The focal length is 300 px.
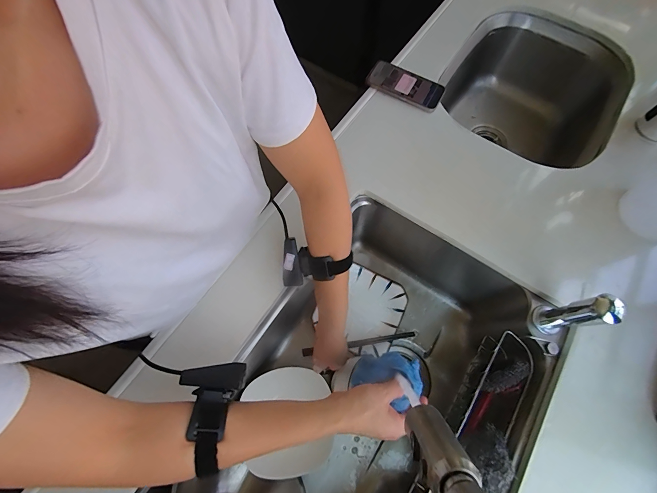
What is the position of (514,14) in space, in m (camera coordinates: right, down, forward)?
(0.470, -0.588, 0.762)

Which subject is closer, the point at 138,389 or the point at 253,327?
the point at 138,389

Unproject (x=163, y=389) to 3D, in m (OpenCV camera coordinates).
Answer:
(-0.218, 0.188, 0.397)

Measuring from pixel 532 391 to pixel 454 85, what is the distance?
86.9 centimetres

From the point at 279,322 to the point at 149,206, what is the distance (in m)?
0.51

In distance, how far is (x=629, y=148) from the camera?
611 mm

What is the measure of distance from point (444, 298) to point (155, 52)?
687 mm

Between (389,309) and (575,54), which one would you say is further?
(575,54)

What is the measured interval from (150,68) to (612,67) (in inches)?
40.16

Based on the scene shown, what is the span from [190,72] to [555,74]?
3.342 feet

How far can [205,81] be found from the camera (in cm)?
20.4

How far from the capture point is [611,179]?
23.56 inches

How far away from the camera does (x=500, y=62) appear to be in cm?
86.7

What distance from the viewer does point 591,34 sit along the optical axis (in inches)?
29.37

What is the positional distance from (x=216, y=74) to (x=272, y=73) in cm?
4.8

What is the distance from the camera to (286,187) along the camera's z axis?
1.532ft

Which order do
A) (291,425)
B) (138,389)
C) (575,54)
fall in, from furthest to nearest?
1. (575,54)
2. (138,389)
3. (291,425)

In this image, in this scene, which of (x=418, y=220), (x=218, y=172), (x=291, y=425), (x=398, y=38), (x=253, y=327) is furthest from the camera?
(x=398, y=38)

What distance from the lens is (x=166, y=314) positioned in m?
0.33

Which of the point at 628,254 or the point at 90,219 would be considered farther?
the point at 628,254

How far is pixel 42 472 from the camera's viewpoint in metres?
0.23

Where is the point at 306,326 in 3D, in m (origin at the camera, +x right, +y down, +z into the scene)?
(-0.049, 0.179, 0.673)

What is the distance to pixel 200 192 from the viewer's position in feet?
0.82
